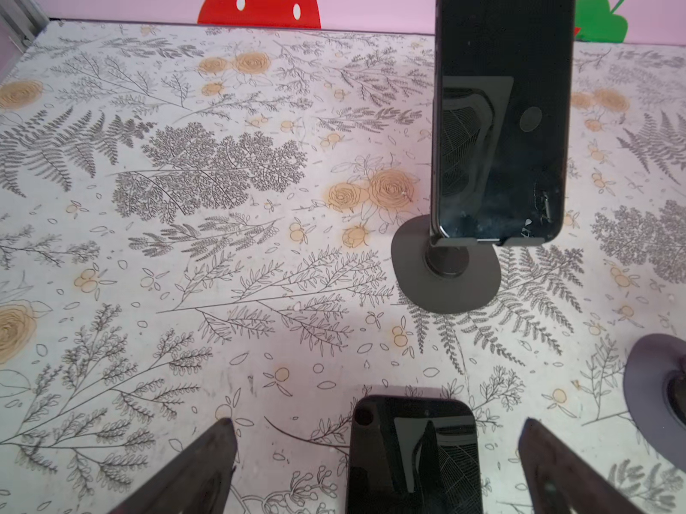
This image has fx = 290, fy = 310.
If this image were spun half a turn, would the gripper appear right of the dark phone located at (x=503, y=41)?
Yes.
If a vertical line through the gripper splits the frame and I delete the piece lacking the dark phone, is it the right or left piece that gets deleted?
Left.
